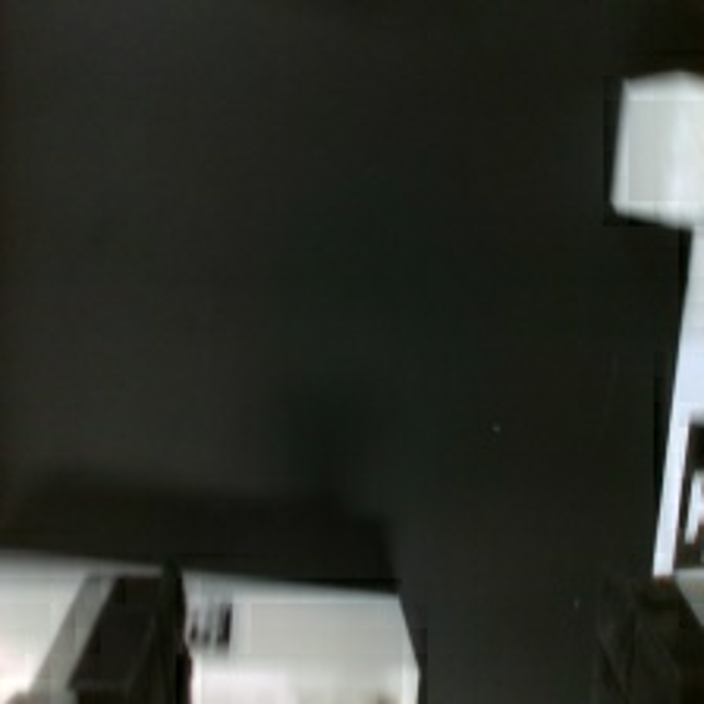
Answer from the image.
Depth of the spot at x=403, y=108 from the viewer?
0.203 m.
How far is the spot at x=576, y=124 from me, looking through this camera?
It's about 0.218 m away.
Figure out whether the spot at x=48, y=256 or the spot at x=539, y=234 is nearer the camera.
It looks like the spot at x=48, y=256 is nearer.
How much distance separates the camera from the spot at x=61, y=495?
0.194 m, roughly.
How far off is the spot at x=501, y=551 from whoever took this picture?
Maybe 0.237 m.
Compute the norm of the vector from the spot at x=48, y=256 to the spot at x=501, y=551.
Straight line: 0.204 m.
